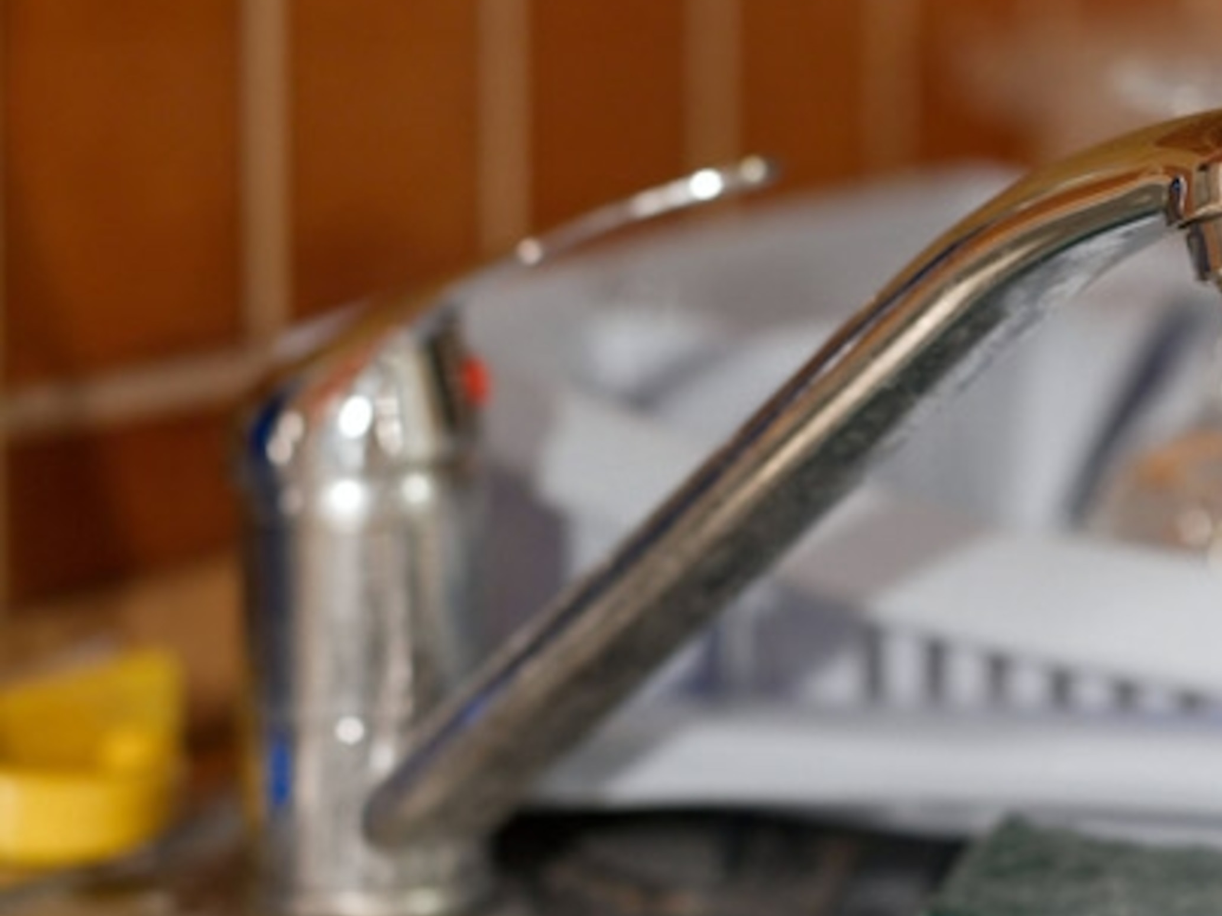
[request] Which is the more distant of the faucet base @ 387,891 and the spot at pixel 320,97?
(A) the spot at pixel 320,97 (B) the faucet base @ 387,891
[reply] (A)
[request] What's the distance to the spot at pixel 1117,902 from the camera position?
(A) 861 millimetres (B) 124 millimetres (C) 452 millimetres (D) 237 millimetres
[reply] (A)
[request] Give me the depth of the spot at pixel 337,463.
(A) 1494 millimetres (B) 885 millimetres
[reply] (B)
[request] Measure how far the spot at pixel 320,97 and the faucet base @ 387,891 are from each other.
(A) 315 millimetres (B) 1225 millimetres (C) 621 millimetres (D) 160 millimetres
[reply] (A)
